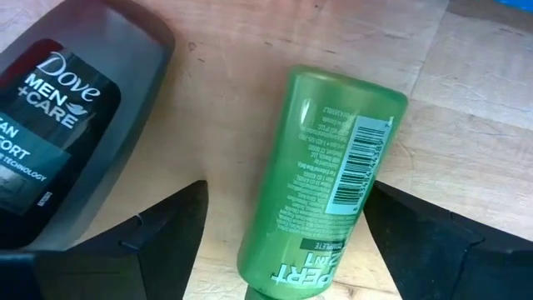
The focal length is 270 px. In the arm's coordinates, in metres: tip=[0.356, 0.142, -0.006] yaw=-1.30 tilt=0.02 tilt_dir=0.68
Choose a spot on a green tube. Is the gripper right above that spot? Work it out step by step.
Green tube: pixel (328, 192)
Where the gripper would land: (292, 196)
Gap right in the picture ≈ 0.008 m
Gap up in the picture ≈ 0.015 m
Picture right, in the arm's axes = (cos(yaw), sin(yaw)) = (cos(-1.30), sin(-1.30)) = (0.267, -0.964)
Picture up, in the arm's axes = (-sin(yaw), cos(yaw)) = (0.964, 0.267)
Move = gap right × picture right + gap up × picture up = 0.008 × (0.267, -0.964) + 0.015 × (0.964, 0.267) = (0.017, -0.004) m
Goal = tip + move = (0.356, 0.142) + (0.017, -0.004) = (0.373, 0.138) m
Distance to move = √(0.017² + (-0.004)²) = 0.017 m
Lined up (within 0.02 m)? 0.017 < 0.02, so yes
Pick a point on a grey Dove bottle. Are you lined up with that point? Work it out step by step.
Grey Dove bottle: pixel (67, 108)
Where the gripper would land: (292, 196)
Gap right in the picture ≈ -0.063 m
Gap up in the picture ≈ 0.040 m
Picture right, in the arm's axes = (cos(yaw), sin(yaw)) = (cos(-1.30), sin(-1.30)) = (0.267, -0.964)
Picture up, in the arm's axes = (-sin(yaw), cos(yaw)) = (0.964, 0.267)
Move = gap right × picture right + gap up × picture up = -0.063 × (0.267, -0.964) + 0.040 × (0.964, 0.267) = (0.022, 0.071) m
Goal = tip + move = (0.356, 0.142) + (0.022, 0.071) = (0.378, 0.213) m
Distance to move = √(0.022² + 0.071²) = 0.074 m
Lined up (within 0.02 m)? 0.074 ≥ 0.02, so no
